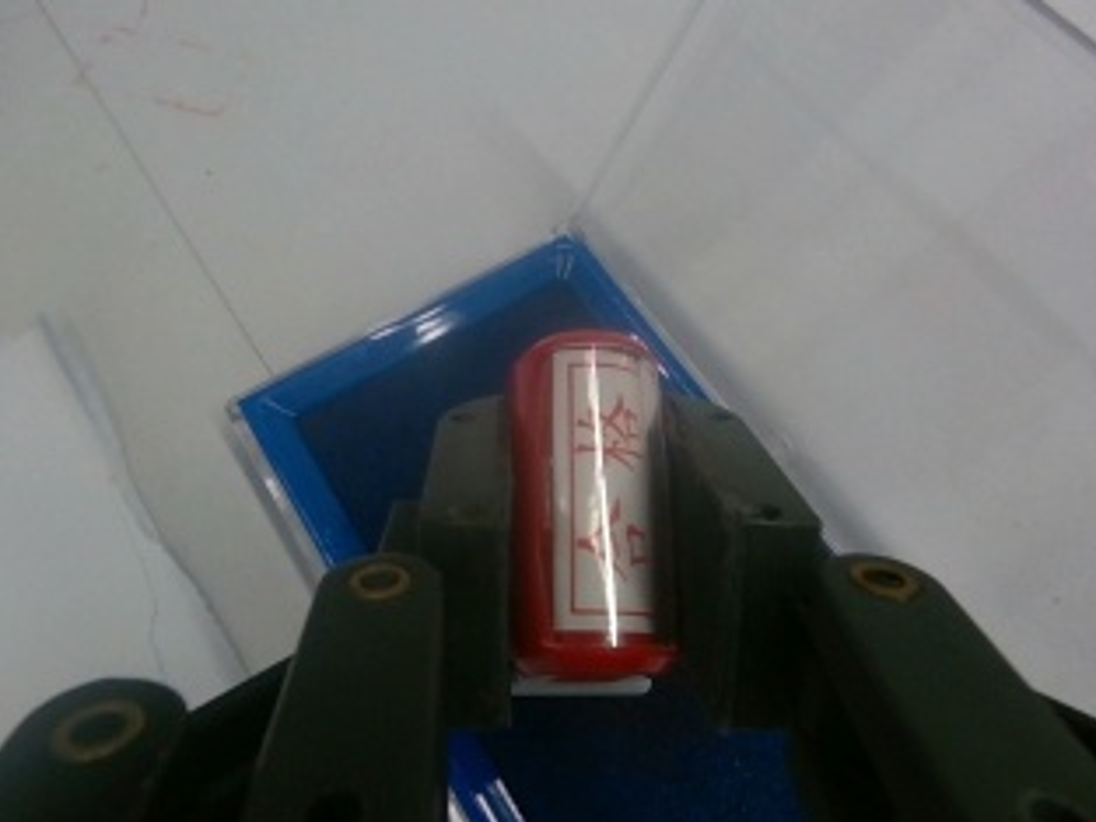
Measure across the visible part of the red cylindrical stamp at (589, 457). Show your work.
True size ≈ 4.2 cm
Edge pixels: (586, 333), (595, 676)
Size in pixels = sqrt((595 - 586)^2 + (676 - 333)^2) = 343 px
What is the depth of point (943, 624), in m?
0.06
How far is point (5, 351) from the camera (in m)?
0.17
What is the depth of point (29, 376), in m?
0.17
